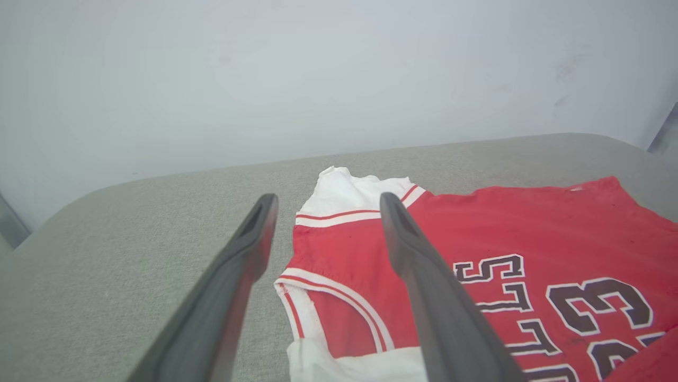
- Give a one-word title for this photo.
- Jersey
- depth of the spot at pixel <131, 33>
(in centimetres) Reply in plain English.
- From the lens, the spot at pixel <131, 33> is about 46.7 centimetres away.
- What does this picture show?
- A robot gripper's two dark fingers are held above a red and white sports jersey lying on a grey surface by a pale wall.
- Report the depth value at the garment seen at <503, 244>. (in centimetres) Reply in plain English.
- Measured from the camera, the garment seen at <503, 244> is 26.5 centimetres away.
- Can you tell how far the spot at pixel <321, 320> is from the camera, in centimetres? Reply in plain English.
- The camera is separated from the spot at pixel <321, 320> by 21.2 centimetres.
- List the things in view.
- Two gripper fingers, a red and white jersey, a grey surface and a pale wall.
